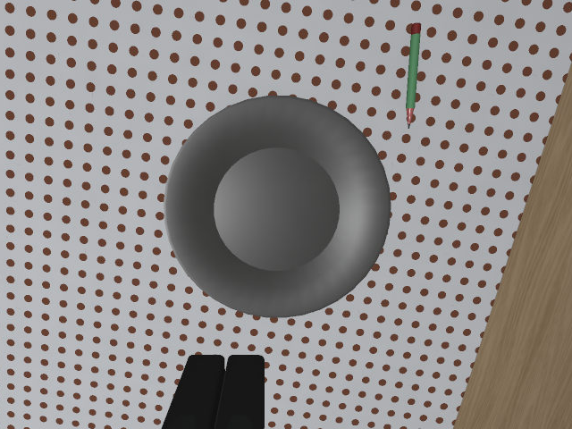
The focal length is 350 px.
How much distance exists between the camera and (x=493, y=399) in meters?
1.228

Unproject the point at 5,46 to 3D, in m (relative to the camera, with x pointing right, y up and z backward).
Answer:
(-0.283, 0.170, -0.337)

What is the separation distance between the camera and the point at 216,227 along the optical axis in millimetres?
382

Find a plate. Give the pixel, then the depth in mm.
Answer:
(277,206), 379 mm

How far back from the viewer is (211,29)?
34.3cm

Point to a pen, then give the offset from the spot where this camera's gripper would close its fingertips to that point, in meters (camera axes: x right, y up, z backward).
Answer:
(413,70), offset (0.139, 0.185, -0.266)

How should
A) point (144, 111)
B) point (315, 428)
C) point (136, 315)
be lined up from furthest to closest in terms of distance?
1. point (315, 428)
2. point (136, 315)
3. point (144, 111)

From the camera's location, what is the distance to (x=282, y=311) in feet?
1.287

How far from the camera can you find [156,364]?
42.0 centimetres

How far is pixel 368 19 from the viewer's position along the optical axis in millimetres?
347

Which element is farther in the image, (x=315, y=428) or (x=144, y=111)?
(x=315, y=428)

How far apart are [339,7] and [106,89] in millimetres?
248

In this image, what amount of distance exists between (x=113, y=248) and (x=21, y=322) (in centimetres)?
15.2

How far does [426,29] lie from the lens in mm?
351

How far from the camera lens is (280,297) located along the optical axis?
0.393 metres

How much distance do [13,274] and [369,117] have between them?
43.8 cm

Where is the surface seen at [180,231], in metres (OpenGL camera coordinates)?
(-0.115, -0.019, -0.370)

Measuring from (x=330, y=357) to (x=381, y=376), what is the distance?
6.9cm

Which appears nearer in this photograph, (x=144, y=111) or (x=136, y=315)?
(x=144, y=111)
